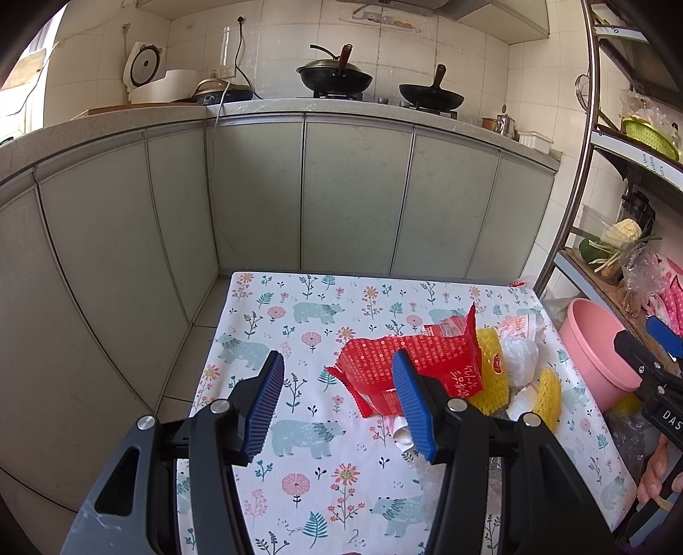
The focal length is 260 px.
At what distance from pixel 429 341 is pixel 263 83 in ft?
5.133

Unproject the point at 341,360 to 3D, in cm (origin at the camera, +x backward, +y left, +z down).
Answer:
(-20.0, -0.2, 5.4)

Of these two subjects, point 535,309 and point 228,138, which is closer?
point 535,309

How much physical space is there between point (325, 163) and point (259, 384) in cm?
93.2

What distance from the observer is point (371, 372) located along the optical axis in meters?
0.188

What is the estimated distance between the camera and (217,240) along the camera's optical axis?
1.029m

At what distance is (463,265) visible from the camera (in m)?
1.174

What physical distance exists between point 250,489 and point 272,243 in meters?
0.994

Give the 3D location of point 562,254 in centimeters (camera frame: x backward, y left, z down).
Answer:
(-55.7, -65.0, -10.5)

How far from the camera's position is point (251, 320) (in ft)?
1.039

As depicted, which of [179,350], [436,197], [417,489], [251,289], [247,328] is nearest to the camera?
[417,489]

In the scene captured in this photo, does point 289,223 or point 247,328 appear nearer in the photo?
point 247,328

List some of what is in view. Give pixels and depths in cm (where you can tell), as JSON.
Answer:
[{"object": "pink bucket", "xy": [593, 349]}, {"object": "torn red wrapper", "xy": [442, 359], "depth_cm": 17.0}, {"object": "floral bear cloth", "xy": [298, 324], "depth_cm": 32.1}]

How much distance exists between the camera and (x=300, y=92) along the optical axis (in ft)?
3.728

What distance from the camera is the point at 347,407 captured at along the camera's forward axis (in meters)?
0.237

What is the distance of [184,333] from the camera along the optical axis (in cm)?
79.6

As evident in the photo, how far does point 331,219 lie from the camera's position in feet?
3.323

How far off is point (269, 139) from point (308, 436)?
926 mm
